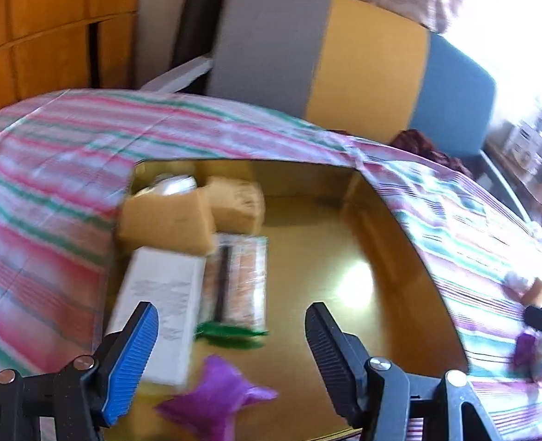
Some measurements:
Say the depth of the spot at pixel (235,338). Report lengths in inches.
Around 8.4 inches.
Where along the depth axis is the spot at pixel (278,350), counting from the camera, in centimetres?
Approximately 21.4 centimetres.
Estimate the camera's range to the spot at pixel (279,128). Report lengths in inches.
It's about 19.5 inches away.
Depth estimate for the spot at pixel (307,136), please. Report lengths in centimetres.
Close to 49.5 centimetres.
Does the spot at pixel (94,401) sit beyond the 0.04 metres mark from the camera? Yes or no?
yes
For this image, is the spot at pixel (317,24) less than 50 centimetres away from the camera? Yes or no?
no
